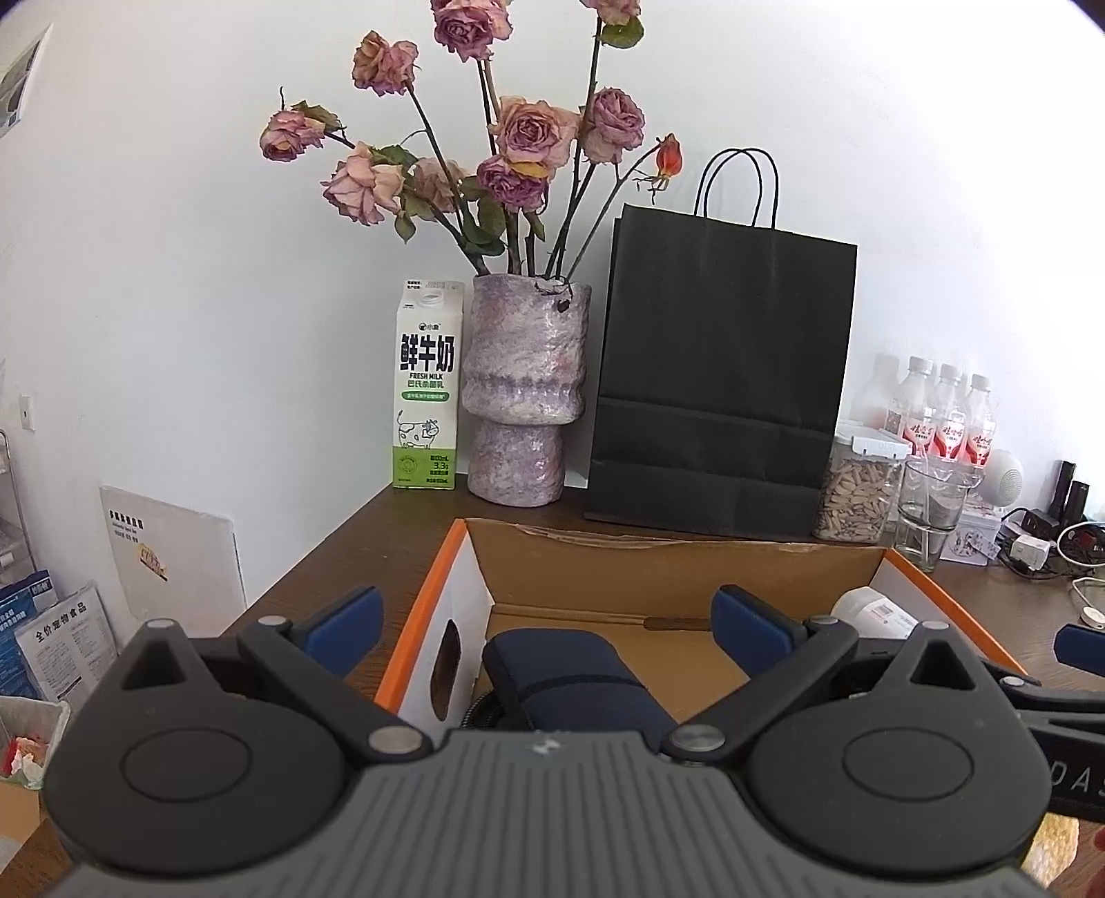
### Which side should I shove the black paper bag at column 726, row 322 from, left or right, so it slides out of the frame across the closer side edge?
left

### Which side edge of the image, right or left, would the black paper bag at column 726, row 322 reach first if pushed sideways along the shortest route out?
right

